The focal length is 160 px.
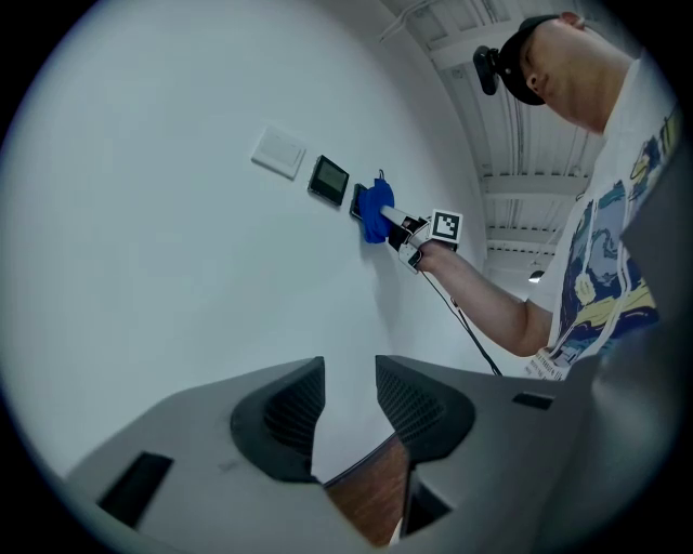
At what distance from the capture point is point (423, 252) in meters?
0.339

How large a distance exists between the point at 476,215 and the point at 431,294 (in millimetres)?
1524

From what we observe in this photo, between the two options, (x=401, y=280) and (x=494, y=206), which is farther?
(x=494, y=206)

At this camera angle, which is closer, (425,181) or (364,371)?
(364,371)

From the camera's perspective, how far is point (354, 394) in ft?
1.518

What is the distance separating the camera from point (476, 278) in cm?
28.8

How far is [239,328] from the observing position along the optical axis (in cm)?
25.5

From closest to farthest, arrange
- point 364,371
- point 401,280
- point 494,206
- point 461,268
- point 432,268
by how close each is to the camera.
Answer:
point 461,268, point 432,268, point 364,371, point 401,280, point 494,206

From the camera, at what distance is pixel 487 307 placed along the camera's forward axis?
26.9 centimetres

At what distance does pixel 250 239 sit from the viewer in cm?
25.8

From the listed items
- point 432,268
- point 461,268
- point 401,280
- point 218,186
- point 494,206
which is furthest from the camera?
point 494,206

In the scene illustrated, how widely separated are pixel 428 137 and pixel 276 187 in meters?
0.903

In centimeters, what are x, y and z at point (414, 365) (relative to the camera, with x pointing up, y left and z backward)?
(-5.4, -4.0, -8.7)

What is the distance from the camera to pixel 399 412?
81mm

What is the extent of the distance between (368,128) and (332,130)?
6.21 inches

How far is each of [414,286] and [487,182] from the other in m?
2.086

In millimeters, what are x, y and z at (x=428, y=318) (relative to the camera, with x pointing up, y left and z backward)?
(-213, -403, -757)

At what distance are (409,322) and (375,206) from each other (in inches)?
18.94

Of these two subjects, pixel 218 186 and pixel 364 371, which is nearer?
pixel 218 186

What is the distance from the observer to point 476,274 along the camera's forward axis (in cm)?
29.3

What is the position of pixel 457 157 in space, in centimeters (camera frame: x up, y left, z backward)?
(98.4, -90.6, -102.1)

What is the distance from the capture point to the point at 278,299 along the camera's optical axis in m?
0.300

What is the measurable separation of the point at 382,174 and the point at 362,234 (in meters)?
0.222
